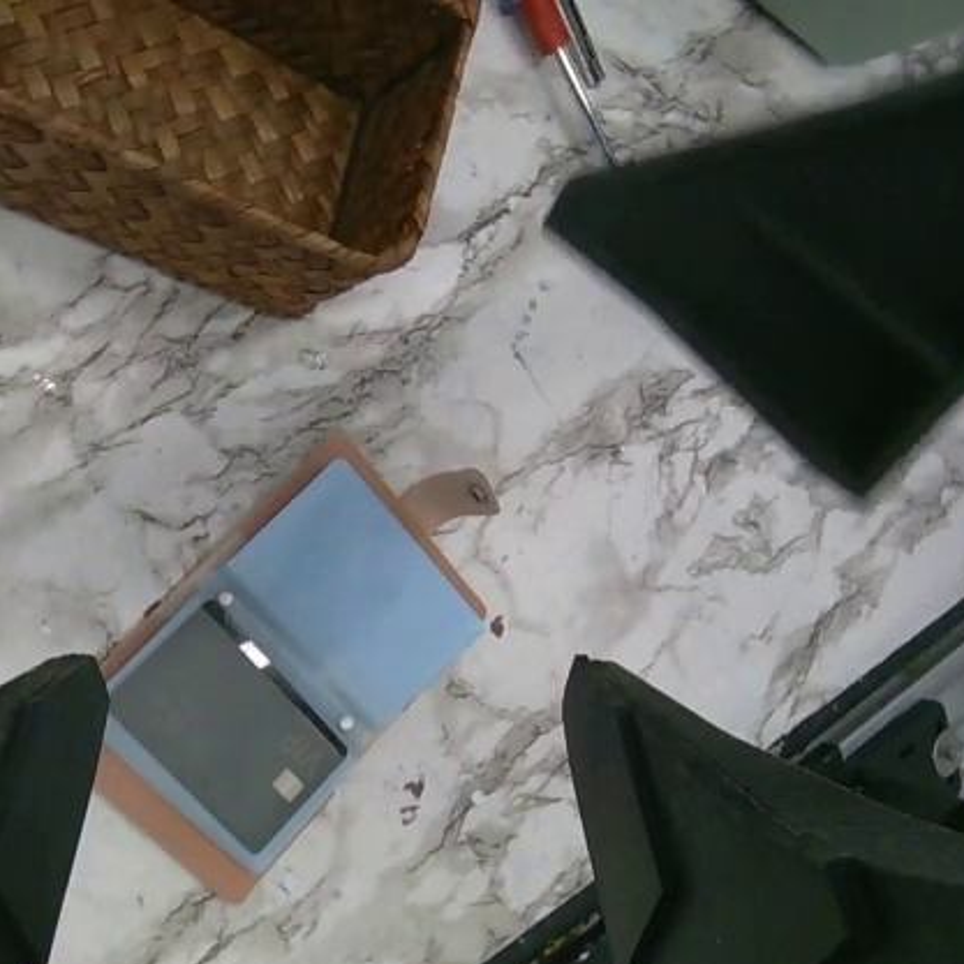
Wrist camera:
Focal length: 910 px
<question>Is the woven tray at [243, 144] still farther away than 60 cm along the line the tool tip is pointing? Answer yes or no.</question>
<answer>No.</answer>
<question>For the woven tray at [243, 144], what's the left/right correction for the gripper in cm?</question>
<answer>left 4.1</answer>
